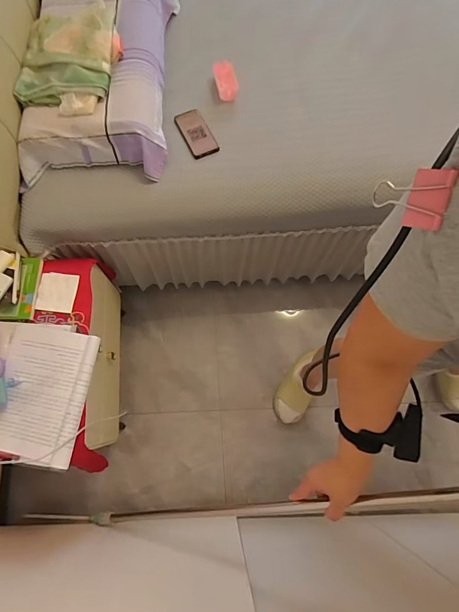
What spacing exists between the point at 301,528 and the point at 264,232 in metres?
0.721

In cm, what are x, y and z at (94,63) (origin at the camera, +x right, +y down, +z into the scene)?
(-35.5, -63.2, 87.3)

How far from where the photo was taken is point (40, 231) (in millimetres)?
908

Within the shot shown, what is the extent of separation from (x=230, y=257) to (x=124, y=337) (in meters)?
0.488

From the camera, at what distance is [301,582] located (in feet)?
2.194

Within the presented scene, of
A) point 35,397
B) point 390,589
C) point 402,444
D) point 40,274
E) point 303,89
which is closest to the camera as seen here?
point 402,444

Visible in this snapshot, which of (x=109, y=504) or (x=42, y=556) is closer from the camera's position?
(x=42, y=556)

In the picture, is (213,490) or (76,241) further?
(213,490)

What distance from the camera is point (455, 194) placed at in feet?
0.653

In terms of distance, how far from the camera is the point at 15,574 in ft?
2.573

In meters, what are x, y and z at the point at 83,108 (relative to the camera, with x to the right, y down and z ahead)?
(-0.367, -0.494, 0.836)

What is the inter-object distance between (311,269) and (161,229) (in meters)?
0.611

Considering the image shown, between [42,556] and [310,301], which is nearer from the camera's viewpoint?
[42,556]

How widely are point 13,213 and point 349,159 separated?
899 millimetres

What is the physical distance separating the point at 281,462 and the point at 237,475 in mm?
157

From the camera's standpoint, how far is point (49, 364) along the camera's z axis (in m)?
0.826

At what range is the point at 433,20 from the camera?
1.257 meters

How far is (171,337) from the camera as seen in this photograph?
133.5cm

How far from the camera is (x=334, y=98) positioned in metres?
1.041

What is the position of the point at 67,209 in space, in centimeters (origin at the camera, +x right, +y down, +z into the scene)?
(-44.0, -26.3, 91.2)

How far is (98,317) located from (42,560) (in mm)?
725

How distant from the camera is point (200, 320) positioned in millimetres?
1365

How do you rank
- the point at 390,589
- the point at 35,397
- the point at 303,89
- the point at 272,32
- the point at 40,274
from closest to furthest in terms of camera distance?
1. the point at 390,589
2. the point at 35,397
3. the point at 40,274
4. the point at 303,89
5. the point at 272,32
